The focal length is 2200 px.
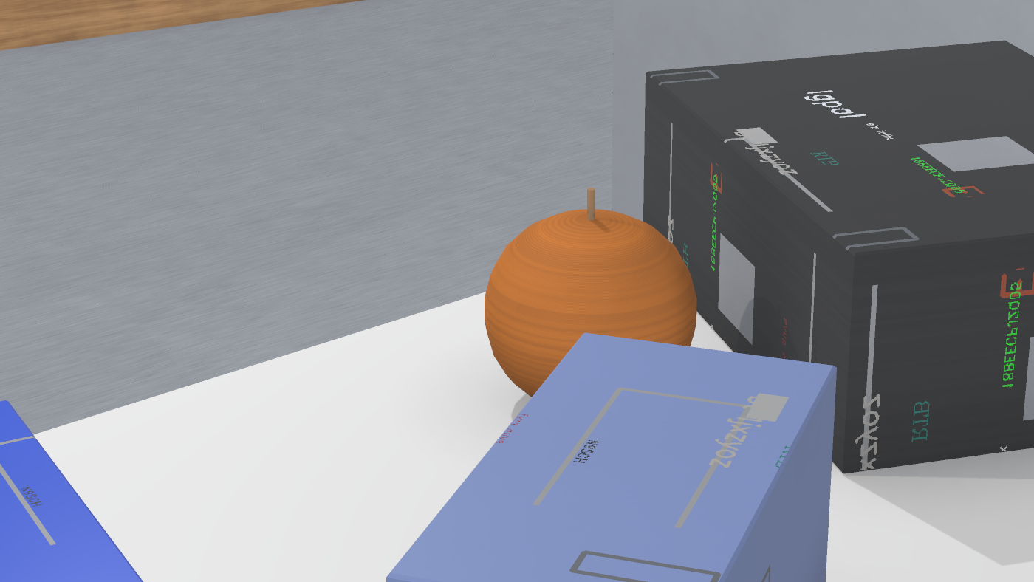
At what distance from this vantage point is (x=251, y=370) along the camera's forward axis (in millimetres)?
746

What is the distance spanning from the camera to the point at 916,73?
0.81 metres

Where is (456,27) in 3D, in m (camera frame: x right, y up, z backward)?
(-0.115, 0.501, -4.185)

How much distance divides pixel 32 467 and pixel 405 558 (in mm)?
101

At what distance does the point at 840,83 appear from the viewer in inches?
31.47

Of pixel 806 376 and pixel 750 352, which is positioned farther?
pixel 750 352

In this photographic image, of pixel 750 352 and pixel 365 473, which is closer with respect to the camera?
pixel 365 473

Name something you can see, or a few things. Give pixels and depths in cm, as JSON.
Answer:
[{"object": "box", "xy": [864, 233], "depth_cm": 65.8}]

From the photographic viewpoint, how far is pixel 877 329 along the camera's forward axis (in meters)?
0.66

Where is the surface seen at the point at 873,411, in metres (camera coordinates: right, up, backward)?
(0.108, -0.036, -0.665)

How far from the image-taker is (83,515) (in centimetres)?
49.3

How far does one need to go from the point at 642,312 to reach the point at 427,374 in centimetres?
9.5

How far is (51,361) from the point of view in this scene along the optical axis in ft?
9.06

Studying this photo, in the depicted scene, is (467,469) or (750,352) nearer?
(467,469)

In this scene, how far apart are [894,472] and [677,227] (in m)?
0.16

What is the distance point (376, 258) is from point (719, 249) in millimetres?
2340

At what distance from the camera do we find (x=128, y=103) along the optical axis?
3760 millimetres

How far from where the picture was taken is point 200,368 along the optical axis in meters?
2.74
